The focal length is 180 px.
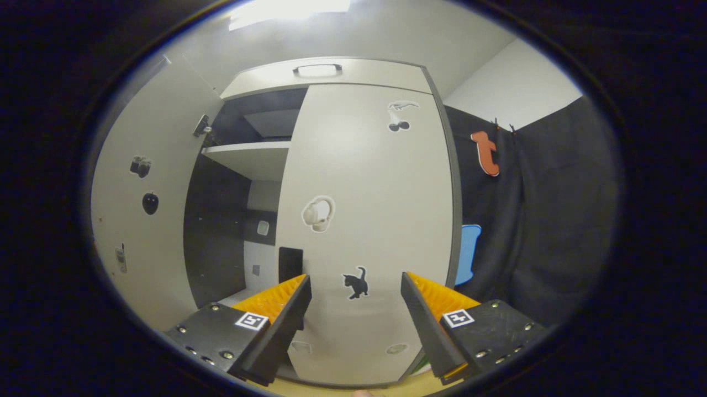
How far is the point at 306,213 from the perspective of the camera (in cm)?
21.7

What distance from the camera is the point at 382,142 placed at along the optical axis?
245 millimetres

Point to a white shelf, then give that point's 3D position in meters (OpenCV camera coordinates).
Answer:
(254,157), at (-0.214, -0.109, 0.324)

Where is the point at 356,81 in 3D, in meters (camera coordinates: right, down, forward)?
(0.004, -0.278, 0.279)

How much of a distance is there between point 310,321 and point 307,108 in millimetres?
373

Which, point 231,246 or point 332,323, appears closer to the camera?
point 332,323

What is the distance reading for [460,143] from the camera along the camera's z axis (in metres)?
0.642

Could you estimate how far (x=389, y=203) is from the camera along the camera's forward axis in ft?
0.751

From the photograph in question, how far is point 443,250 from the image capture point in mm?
223

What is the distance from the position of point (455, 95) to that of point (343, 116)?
1989mm

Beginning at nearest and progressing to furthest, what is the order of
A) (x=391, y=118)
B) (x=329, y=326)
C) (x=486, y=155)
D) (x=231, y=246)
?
(x=329, y=326)
(x=391, y=118)
(x=231, y=246)
(x=486, y=155)

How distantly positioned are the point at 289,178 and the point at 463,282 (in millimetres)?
804

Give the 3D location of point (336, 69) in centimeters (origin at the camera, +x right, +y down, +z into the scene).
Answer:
(-4.0, -33.5, 28.7)

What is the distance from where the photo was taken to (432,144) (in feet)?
0.822

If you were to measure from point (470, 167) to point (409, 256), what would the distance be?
641 mm

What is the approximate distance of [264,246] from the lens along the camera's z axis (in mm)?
497

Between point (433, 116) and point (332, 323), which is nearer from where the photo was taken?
point (332, 323)

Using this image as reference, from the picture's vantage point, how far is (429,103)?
0.888 feet
